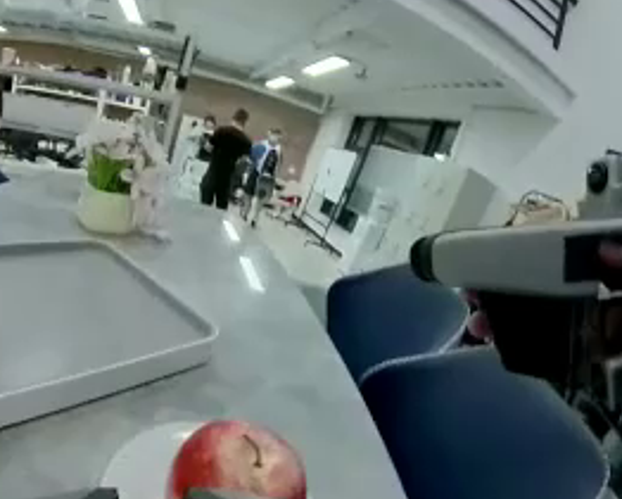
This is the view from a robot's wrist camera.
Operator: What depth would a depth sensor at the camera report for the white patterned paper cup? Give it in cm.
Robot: white patterned paper cup not visible
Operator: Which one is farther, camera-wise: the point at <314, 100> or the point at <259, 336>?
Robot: point at <314, 100>
